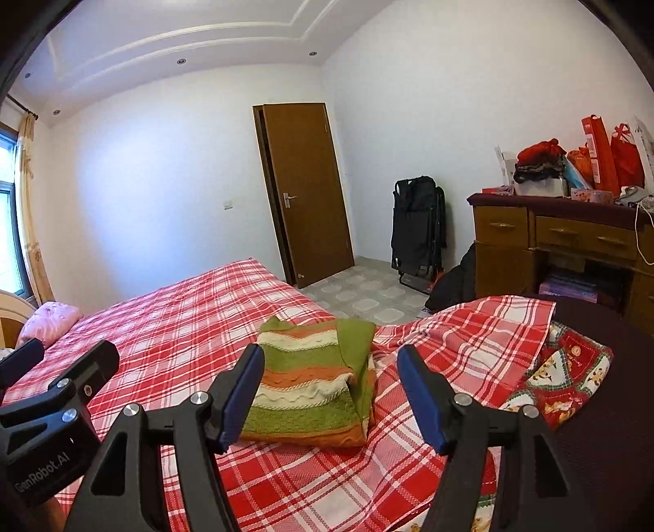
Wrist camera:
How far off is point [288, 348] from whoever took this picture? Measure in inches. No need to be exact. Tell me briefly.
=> In camera coordinates, point [288, 348] has a depth of 17 in.
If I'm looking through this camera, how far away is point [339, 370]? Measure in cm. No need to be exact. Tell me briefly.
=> Point [339, 370] is at a depth of 35 cm.
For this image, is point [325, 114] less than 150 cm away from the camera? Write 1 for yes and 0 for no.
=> 0
